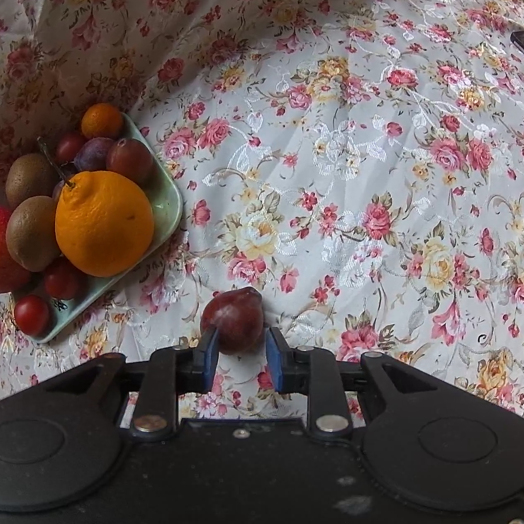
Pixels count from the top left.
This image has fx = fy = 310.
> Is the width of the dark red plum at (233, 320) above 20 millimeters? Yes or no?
yes
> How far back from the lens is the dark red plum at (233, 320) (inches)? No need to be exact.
6 inches
